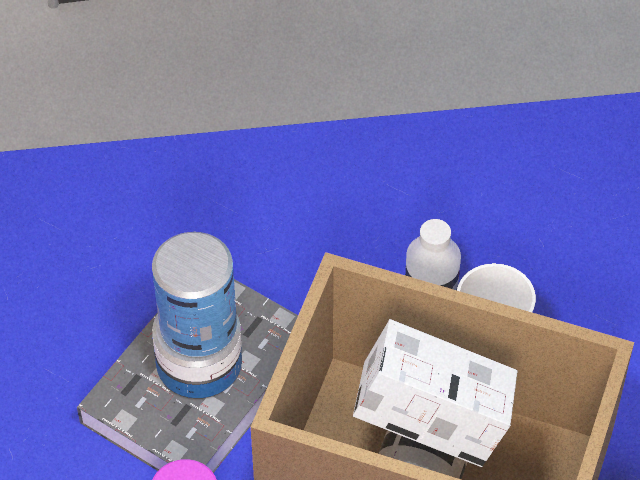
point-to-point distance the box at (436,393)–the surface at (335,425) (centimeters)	24
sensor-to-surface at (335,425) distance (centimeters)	195
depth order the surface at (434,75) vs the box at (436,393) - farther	surface at (434,75)
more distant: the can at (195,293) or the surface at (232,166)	surface at (232,166)
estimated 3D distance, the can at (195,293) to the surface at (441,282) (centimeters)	28
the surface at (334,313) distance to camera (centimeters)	192
